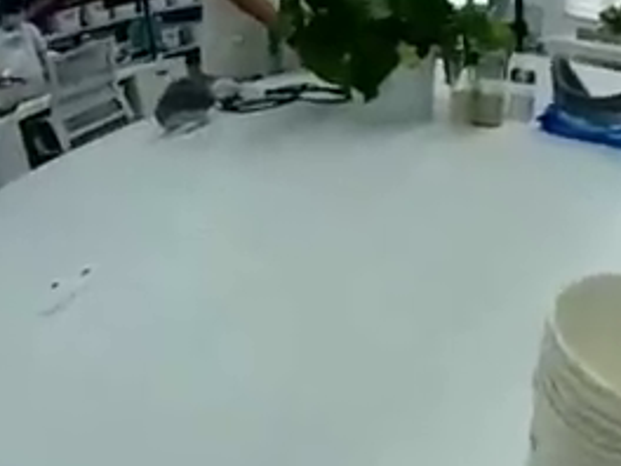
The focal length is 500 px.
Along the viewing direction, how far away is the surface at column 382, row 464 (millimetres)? 227
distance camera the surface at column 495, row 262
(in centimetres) 38.9
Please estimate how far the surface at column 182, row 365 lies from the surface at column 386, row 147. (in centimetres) 46.8
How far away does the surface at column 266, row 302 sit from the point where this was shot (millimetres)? 371
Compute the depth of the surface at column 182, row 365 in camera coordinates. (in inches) 12.4
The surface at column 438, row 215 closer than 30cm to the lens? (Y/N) N
